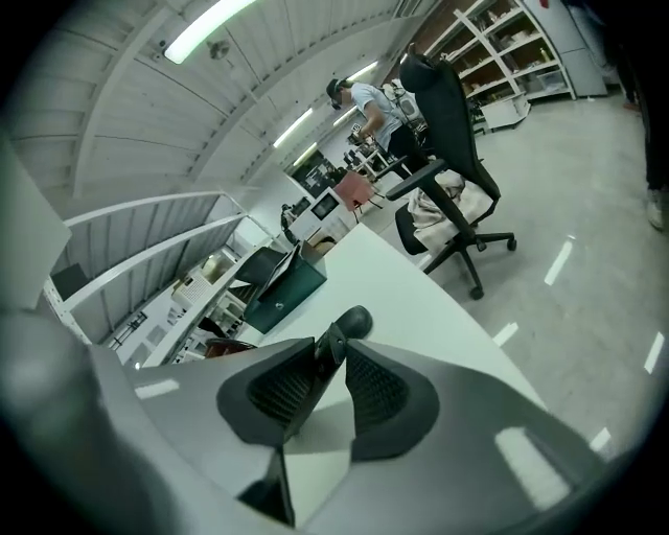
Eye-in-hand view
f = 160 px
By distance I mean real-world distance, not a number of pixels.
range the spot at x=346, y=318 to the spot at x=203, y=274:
1439mm
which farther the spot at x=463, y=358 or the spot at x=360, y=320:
the spot at x=360, y=320
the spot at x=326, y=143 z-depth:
4423mm
